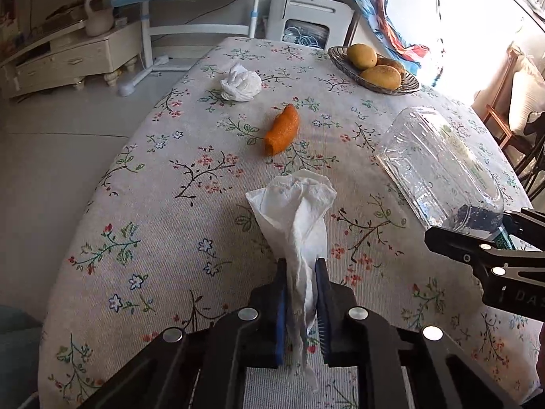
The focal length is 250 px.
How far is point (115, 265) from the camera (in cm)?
10.7
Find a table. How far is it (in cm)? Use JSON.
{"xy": [147, 193], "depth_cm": 14.0}
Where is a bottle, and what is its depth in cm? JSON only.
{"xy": [438, 168], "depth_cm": 14.3}
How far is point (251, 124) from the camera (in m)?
0.201
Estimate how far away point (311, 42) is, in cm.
94.5
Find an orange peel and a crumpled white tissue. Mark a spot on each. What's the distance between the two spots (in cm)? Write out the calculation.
Orange peel: at (282, 129), depth ≈ 18.2 cm
Crumpled white tissue: at (241, 83), depth ≈ 21.5 cm
Difference across the image ≈ 7.4 cm
Depth difference = 21.5 − 18.2 = 3.3 cm
Total distance = √(difference across the image² + depth difference²) = √(7.4² + 3.3²) = 8.1 cm
